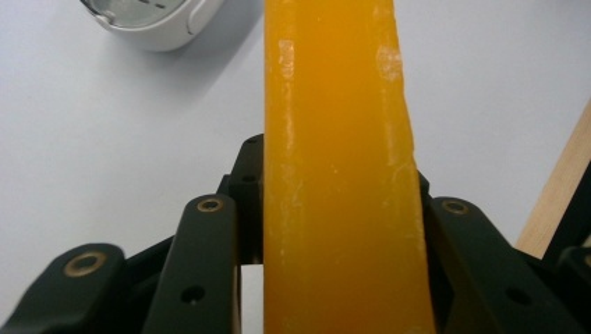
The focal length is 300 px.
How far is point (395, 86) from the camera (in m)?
0.079
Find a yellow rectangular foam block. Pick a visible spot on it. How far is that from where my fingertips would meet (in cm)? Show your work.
Where the fingertips would meet: at (309, 154), depth: about 10.8 cm
Yellow rectangular foam block: at (347, 285), depth: about 6.6 cm
Ahead = object depth - fingertip depth = 6.6 - 10.8 = -4.2 cm
Right of the fingertips: about 0.7 cm
Down from the fingertips: about 3.1 cm
Straight-line distance = sqrt(ahead^2 + right^2 + down^2) = sqrt((-4.2)^2 + 0.7^2 + 3.1^2) = 5.3 cm
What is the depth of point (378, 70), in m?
0.080
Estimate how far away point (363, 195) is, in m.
0.071
